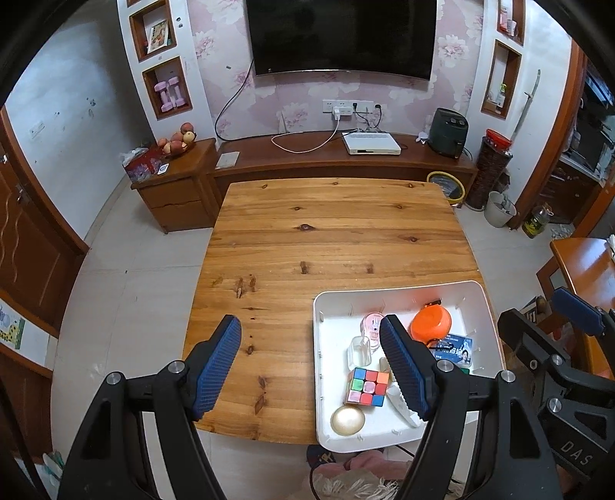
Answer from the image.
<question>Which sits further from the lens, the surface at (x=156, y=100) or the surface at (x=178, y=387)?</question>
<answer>surface at (x=156, y=100)</answer>
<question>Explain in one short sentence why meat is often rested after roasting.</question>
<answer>Resting lets the juices settle back into the meat so it stays moist when cut.</answer>
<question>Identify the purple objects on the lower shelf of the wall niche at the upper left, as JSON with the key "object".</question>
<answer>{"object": "dumbbells"}</answer>
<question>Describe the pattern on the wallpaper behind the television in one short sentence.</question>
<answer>The wallpaper has a pale floral pattern.</answer>
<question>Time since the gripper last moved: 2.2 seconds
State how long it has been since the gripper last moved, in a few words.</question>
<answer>2.2 seconds</answer>
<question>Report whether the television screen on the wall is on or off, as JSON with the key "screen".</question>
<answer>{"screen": "off"}</answer>
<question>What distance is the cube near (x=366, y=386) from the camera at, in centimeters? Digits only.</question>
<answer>29.8</answer>
